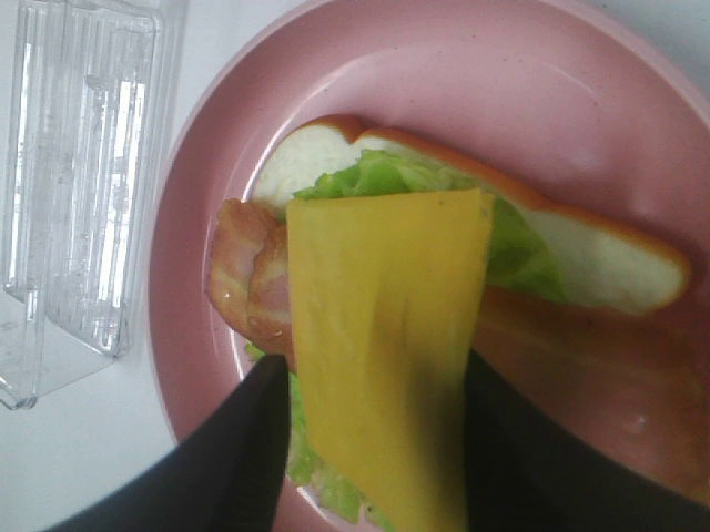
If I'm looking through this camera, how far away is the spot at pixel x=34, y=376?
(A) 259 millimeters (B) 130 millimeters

(A) 259 millimeters

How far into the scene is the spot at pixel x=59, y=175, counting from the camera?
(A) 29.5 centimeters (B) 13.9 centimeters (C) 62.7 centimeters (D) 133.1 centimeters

(A) 29.5 centimeters

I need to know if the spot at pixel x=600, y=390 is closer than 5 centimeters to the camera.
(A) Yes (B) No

(B) No

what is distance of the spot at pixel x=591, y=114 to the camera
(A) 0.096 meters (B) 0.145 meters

(B) 0.145 meters

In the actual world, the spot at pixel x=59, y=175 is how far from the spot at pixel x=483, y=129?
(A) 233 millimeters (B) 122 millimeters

(A) 233 millimeters

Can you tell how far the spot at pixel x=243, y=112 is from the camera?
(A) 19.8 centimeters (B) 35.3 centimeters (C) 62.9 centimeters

(A) 19.8 centimeters

